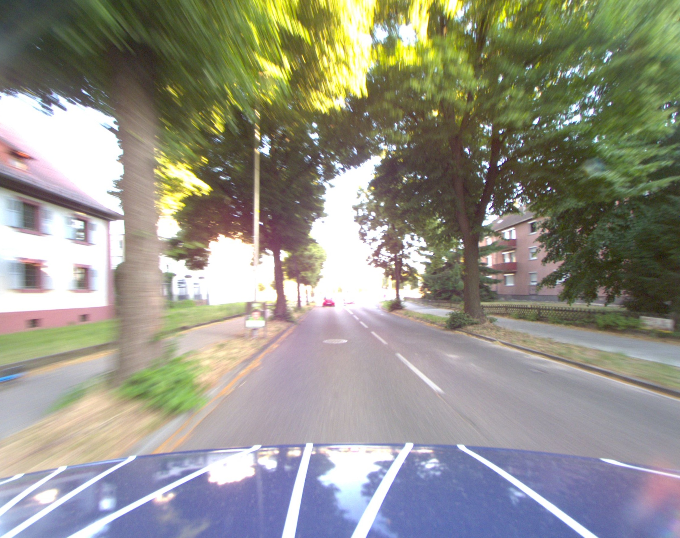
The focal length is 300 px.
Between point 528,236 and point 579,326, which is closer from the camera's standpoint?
point 579,326

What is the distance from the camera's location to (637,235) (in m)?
11.4

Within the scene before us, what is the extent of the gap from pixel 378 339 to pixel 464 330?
12.5 ft

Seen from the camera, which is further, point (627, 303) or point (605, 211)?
point (605, 211)

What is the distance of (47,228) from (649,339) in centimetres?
2563

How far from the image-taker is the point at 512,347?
8.89 meters

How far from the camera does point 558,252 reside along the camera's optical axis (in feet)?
56.1

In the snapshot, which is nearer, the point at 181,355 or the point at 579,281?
the point at 181,355

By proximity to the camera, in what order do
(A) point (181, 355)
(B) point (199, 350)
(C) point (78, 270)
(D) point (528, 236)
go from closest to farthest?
(A) point (181, 355) → (B) point (199, 350) → (C) point (78, 270) → (D) point (528, 236)

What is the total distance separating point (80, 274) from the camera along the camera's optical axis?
18.1 metres

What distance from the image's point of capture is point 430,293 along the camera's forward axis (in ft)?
122

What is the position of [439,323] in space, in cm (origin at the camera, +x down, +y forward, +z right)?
(272, 1481, 471)

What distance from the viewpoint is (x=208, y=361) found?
665 cm

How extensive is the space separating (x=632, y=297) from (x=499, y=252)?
30.8 meters

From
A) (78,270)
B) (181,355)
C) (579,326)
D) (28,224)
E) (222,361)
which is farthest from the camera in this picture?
(78,270)

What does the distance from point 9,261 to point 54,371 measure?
1189 cm

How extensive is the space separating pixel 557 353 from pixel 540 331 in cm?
437

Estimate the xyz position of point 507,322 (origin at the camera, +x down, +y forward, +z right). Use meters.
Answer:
(2.63, 14.93, 7.89)

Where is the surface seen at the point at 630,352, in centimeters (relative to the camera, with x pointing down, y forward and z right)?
(216, 813, 724)

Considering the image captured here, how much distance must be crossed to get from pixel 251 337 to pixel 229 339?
3.76ft

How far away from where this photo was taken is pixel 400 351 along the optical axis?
841 centimetres

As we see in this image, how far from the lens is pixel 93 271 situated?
17.3 m

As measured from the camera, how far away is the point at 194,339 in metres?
10.1
